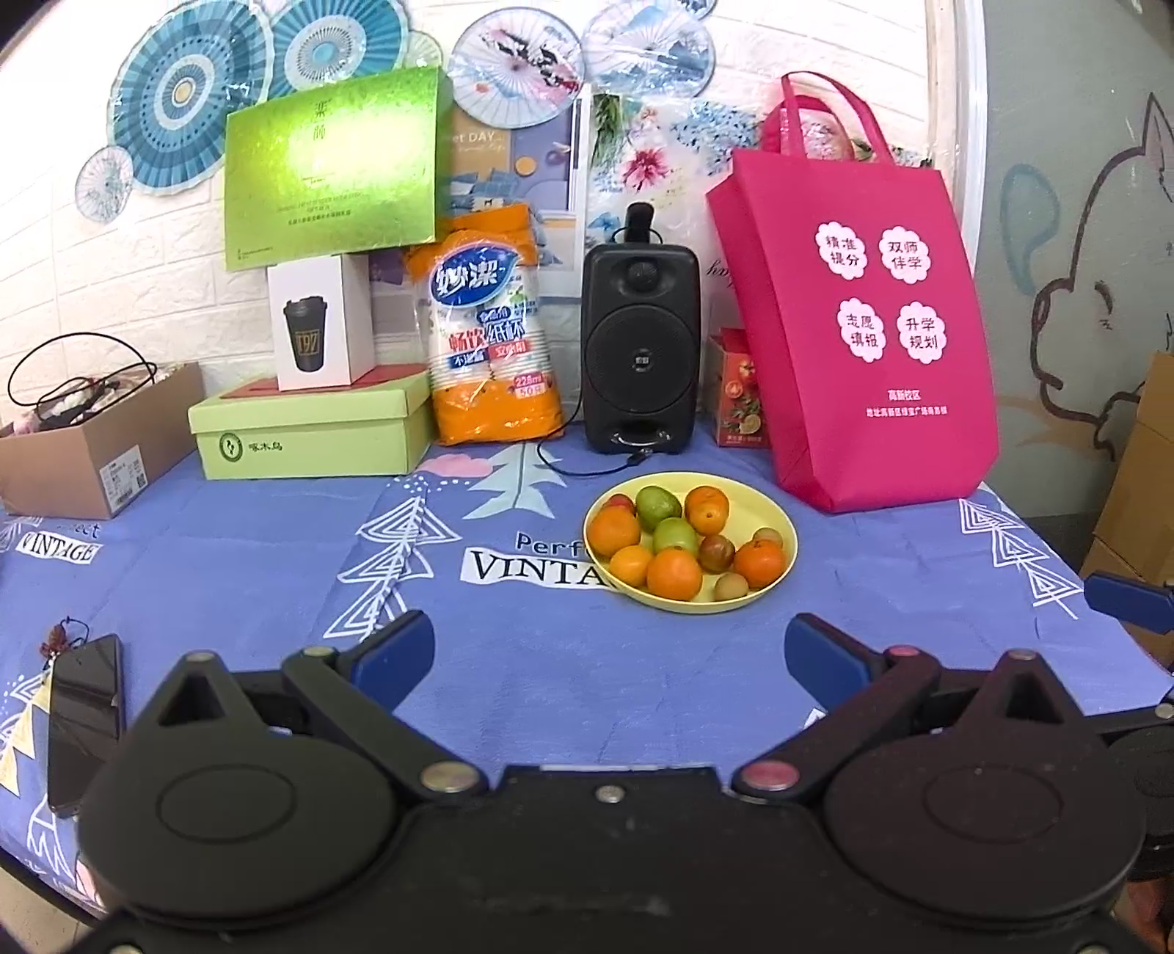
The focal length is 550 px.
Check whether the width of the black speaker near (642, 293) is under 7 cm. no
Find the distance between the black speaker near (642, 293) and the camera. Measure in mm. 546 mm
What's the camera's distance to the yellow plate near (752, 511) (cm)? 51.2 cm
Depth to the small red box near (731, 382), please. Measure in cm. 60.0 cm
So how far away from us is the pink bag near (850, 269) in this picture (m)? 0.538 m
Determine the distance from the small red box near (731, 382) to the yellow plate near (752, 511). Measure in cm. 16.6 cm
